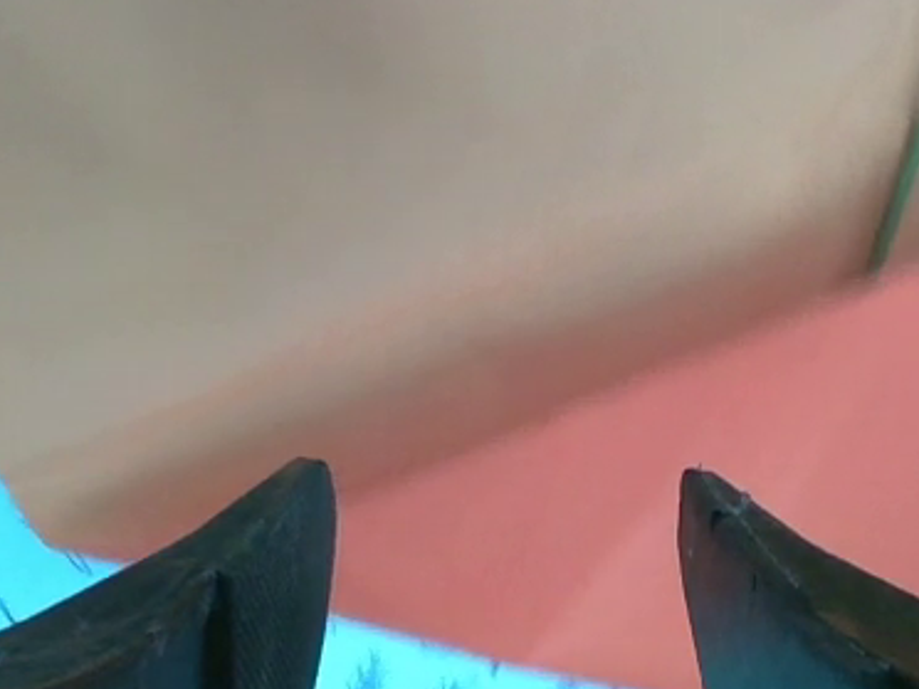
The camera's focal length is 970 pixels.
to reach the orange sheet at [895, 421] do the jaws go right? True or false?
True
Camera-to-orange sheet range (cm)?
29.4 cm
